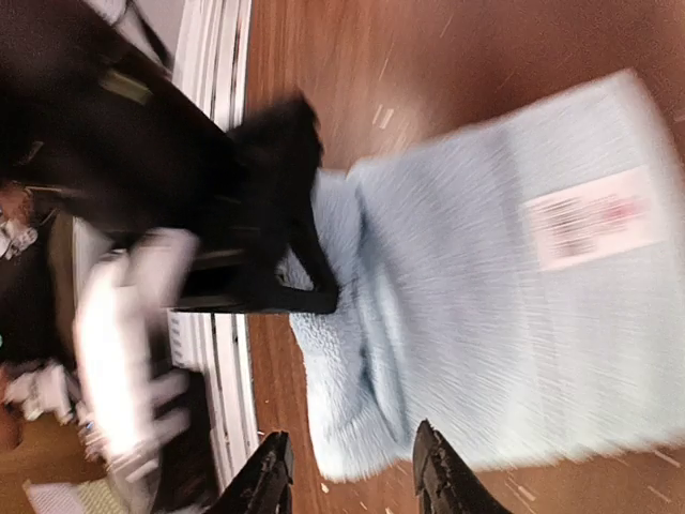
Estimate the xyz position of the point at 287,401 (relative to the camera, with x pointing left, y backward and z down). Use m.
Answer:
(0.044, -0.250, 0.107)

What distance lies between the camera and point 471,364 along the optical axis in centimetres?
17.6

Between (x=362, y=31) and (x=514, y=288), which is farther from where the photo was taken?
(x=362, y=31)

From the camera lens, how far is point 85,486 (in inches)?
20.97

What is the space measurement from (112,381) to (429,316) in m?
0.152

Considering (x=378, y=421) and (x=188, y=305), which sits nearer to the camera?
(x=188, y=305)

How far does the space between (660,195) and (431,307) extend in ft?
0.432

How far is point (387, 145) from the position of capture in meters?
0.204

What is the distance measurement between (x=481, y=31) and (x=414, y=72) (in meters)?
0.047

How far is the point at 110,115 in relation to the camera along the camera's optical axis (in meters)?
0.080

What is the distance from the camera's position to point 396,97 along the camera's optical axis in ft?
0.658

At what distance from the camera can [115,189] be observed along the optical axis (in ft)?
0.294

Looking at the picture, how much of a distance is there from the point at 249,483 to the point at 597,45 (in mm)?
226

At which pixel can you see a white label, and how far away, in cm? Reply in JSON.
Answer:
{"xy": [589, 214], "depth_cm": 14.3}

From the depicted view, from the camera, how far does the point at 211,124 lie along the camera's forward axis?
106 mm

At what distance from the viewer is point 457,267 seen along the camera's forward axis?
18.1 centimetres

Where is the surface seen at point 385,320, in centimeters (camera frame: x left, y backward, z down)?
(-2.1, -19.7, 3.6)

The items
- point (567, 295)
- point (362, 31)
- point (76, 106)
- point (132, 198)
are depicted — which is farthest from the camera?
point (362, 31)
